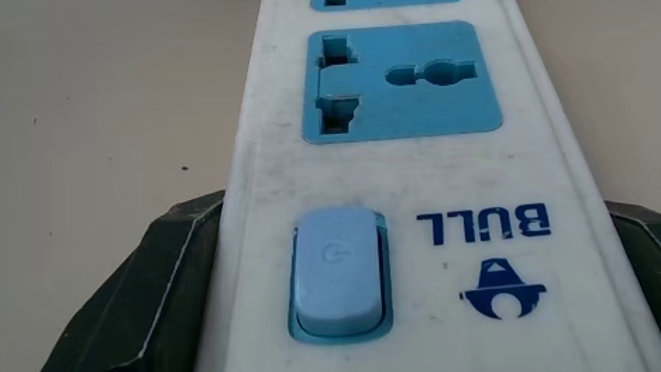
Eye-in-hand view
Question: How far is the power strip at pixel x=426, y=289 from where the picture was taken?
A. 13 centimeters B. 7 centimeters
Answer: B. 7 centimeters

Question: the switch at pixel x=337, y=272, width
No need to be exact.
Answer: 1 centimeter

